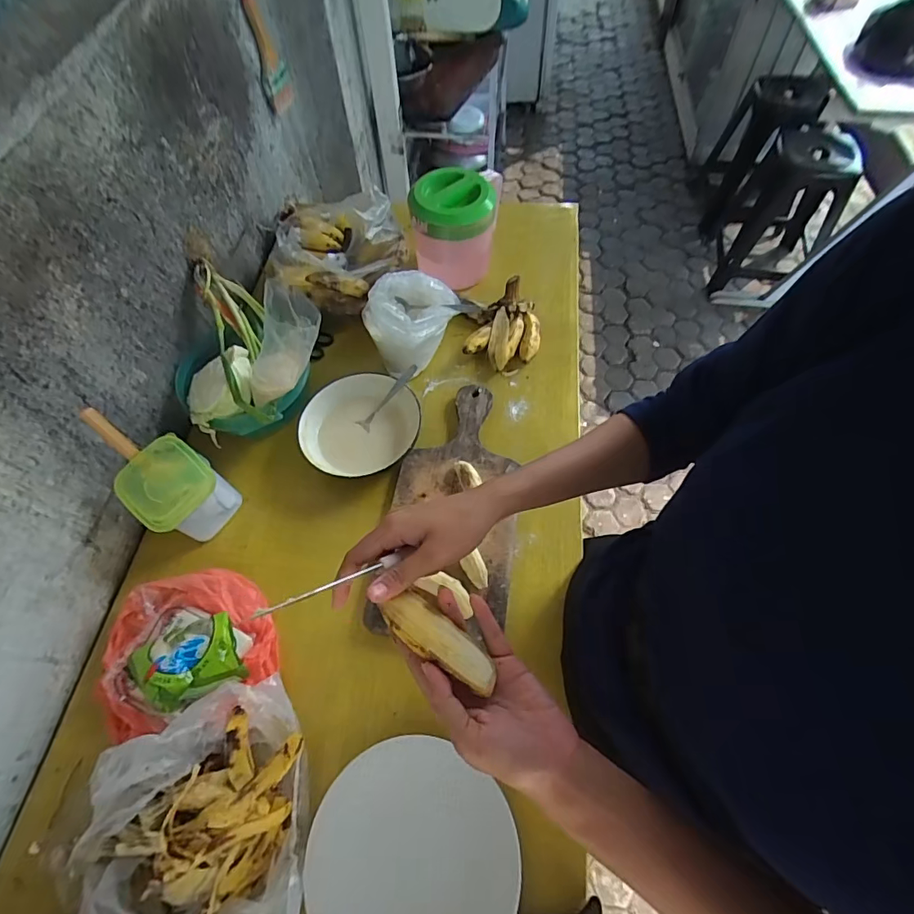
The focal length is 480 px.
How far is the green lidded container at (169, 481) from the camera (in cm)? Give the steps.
Edge pixels: (136, 453), (217, 534)
True size ≈ 14.6 cm
Apparent size = sqrt((217 - 136)^2 + (534 - 453)^2) = 115 px
Depth = focal length * true size / apparent size = 480 * 14.6 / 115 = 60.9 cm
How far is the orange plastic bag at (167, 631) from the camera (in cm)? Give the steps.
Edge pixels: (98, 683), (277, 630)
True size ≈ 21.5 cm
Apparent size = sqrt((277 - 98)^2 + (683 - 630)^2) = 187 px
Depth = focal length * true size / apparent size = 480 * 21.5 / 187 = 55.2 cm
